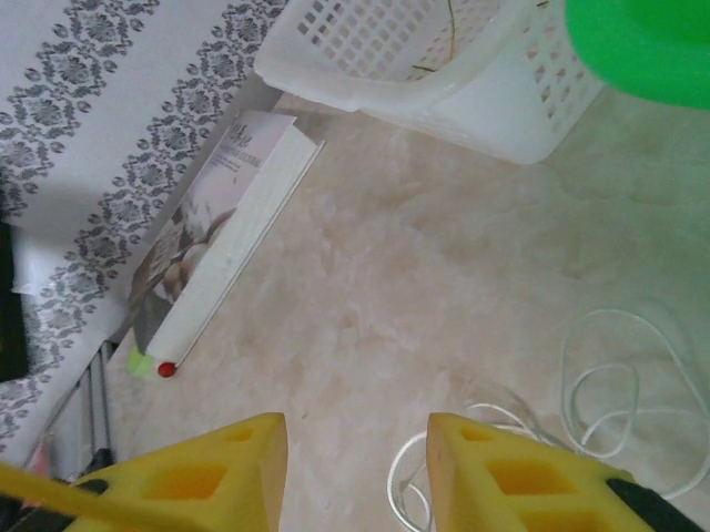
Taken left-right from the claw, the green basket located at (647, 47) is located 8 cm right.
Aligning the claw with the white basket located at (514, 89) in the tool frame takes 7 cm right and 6 cm up.
Depth-wise, along the approach, the white basket located at (514, 89) lies in front of the fingers by 13 cm.
Aiming the end effector at the green basket located at (647, 47) requires, in the camera image, a move up.
